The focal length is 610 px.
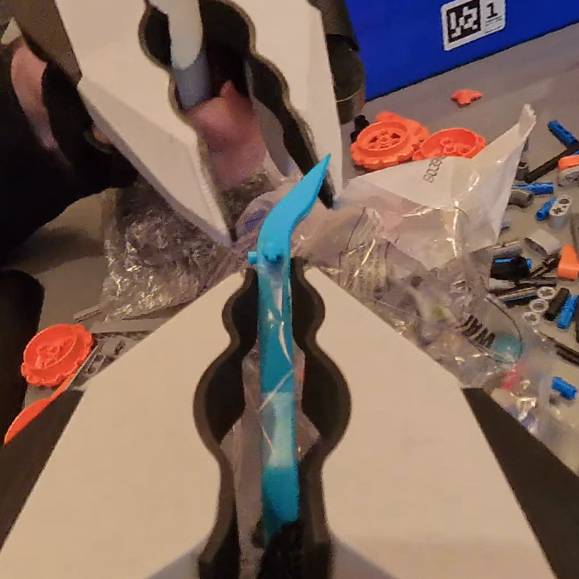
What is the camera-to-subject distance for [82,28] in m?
0.182

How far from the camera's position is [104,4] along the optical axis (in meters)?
0.187

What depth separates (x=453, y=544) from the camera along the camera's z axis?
69 mm

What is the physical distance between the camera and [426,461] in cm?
8.1

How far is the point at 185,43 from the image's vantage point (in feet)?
0.749

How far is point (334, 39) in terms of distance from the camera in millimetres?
253

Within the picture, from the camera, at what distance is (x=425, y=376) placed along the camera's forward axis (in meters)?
0.097
